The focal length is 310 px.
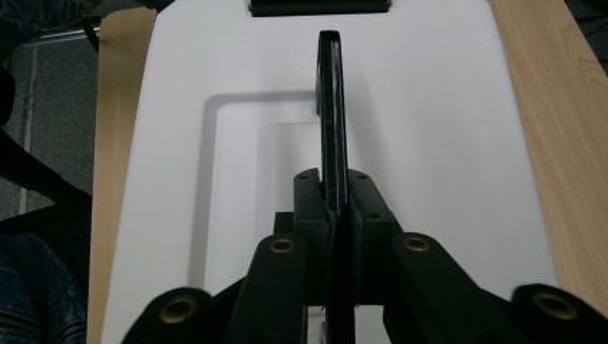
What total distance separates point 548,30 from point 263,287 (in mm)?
494

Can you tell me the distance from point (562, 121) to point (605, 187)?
8.0 cm

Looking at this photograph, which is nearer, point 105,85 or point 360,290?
point 360,290

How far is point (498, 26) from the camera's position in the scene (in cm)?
39.0

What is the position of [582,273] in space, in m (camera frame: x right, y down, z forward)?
(0.266, 0.097, 0.295)

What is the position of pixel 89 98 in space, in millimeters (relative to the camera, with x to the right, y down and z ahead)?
(-805, -277, 1165)

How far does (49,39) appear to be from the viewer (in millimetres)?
1275

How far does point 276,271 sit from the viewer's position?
0.062m

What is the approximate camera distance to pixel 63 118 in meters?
1.144

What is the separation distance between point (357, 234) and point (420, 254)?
0.056ft

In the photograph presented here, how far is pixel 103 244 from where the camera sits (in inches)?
12.88

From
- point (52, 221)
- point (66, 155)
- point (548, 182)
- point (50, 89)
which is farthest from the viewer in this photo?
point (50, 89)

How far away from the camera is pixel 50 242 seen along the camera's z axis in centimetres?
41.9

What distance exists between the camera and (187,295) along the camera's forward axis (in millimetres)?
57

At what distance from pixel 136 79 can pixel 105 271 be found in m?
0.232

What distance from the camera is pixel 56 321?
1.127ft

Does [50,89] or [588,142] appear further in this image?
[50,89]

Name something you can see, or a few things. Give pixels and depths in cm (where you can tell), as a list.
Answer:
- lid (436,108)
- handle (330,101): 9.7 cm
